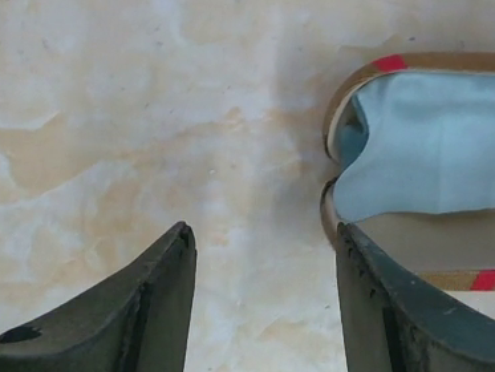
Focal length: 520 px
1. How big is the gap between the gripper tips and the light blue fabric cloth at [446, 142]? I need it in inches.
4.3 inches
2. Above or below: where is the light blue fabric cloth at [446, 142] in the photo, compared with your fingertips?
above
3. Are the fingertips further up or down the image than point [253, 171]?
down
